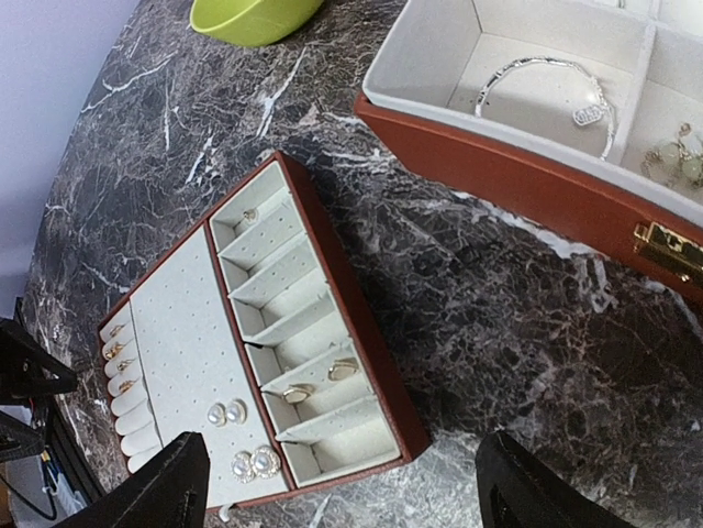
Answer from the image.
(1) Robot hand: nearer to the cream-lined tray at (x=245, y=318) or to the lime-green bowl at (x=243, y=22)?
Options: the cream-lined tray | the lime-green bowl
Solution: the cream-lined tray
